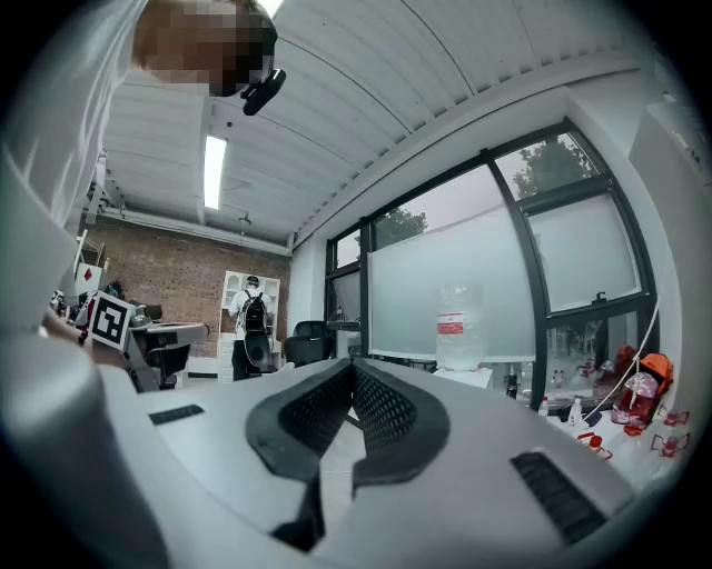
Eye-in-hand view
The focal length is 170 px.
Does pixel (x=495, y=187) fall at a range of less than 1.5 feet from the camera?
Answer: Nope
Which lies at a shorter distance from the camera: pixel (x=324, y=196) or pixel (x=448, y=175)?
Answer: Pixel (x=448, y=175)
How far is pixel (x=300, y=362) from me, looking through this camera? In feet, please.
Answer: 4.8 feet
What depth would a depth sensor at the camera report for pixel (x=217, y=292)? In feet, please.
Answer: 8.9 feet
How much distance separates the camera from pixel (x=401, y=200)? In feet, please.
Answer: 6.3 feet
